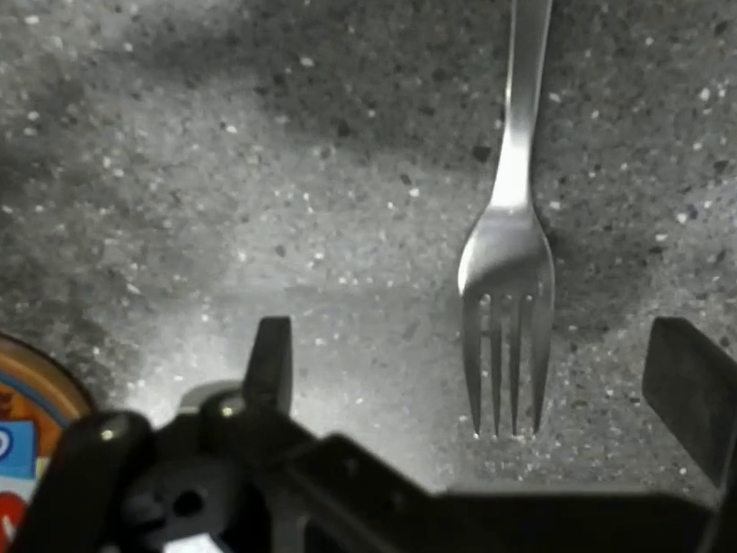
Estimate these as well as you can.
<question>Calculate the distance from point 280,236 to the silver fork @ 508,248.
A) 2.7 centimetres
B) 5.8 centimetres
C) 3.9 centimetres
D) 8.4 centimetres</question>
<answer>B</answer>
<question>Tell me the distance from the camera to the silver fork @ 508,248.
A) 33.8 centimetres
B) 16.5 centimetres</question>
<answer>B</answer>
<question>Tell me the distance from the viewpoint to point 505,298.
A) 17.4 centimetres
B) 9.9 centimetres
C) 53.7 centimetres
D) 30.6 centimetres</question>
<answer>A</answer>
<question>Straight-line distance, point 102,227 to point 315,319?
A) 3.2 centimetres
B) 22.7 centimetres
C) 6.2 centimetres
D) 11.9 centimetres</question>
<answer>C</answer>
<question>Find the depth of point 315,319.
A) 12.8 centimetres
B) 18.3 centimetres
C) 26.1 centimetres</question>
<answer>B</answer>
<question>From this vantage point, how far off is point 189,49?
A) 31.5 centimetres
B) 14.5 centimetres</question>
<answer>B</answer>
